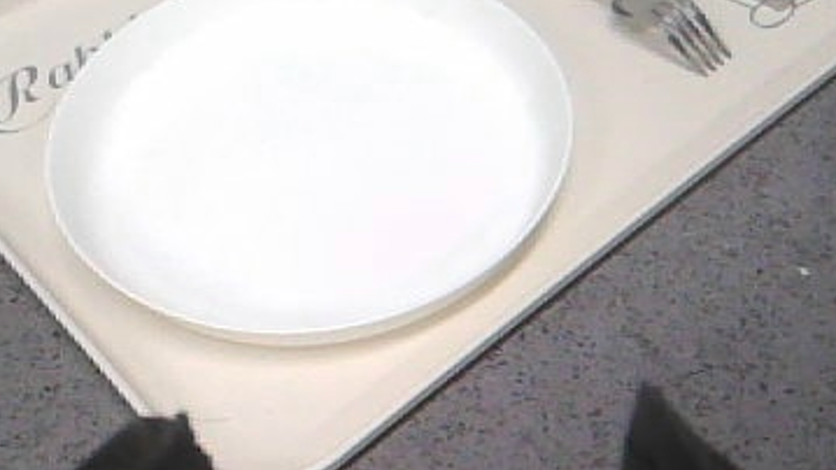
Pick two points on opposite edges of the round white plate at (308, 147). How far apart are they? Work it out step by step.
True size ≈ 18.1 cm
Edges: (47, 150), (569, 150)
Size in the image = 569 - 47 = 522 px
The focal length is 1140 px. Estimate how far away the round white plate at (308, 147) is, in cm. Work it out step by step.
Depth = focal length · true size / size in the image = 1140 · 18.1 / 522 = 39.5 cm
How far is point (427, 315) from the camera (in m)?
0.357
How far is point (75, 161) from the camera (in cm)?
40.3
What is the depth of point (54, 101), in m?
0.445
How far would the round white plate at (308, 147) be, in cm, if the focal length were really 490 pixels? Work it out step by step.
Depth = focal length · true size / size in the image = 490 · 18.1 / 522 = 17.0 cm
